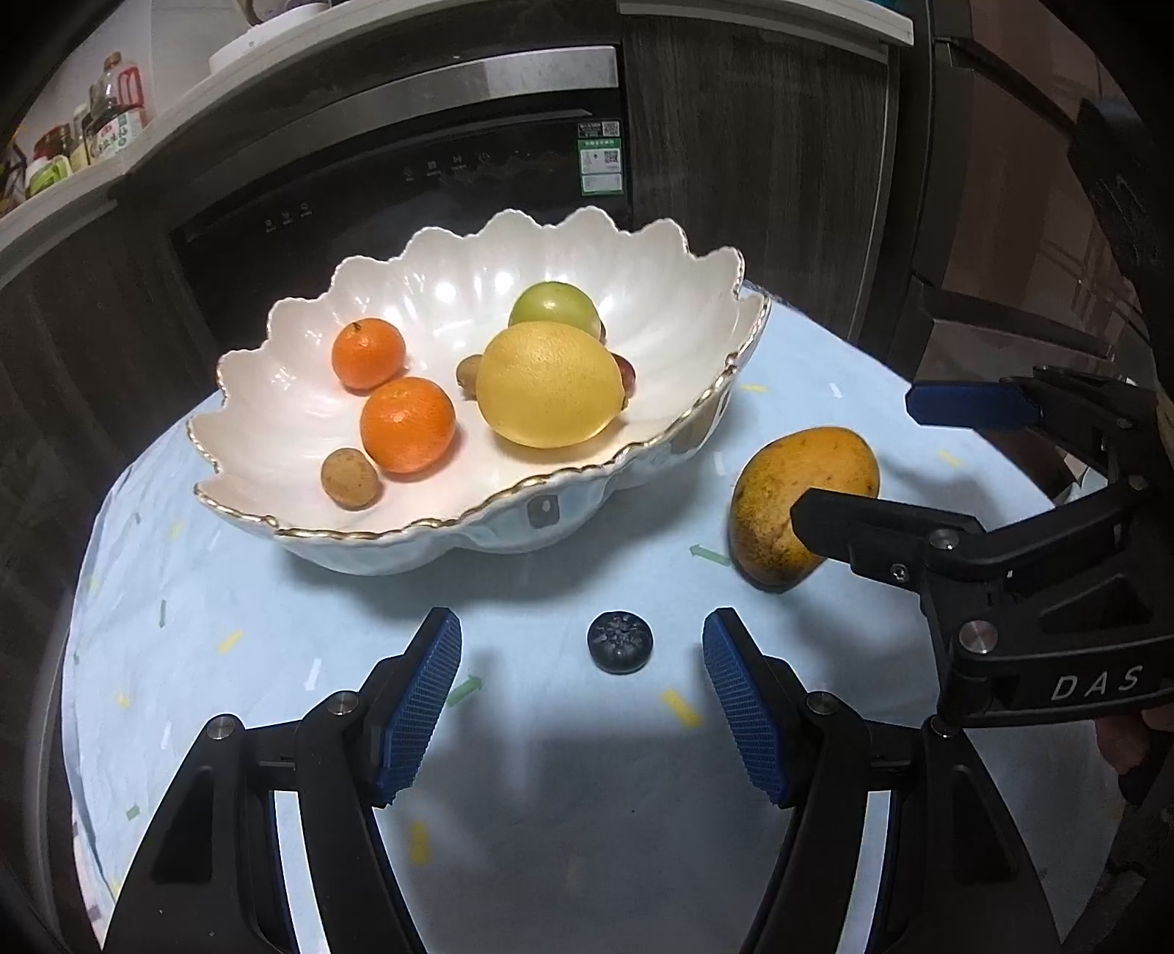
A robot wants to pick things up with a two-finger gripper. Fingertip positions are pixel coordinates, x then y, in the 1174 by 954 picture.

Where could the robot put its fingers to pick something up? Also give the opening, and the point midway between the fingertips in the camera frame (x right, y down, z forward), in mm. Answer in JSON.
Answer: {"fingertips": [[554, 645], [682, 639]], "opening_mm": 43, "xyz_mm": [12, 48, 146]}

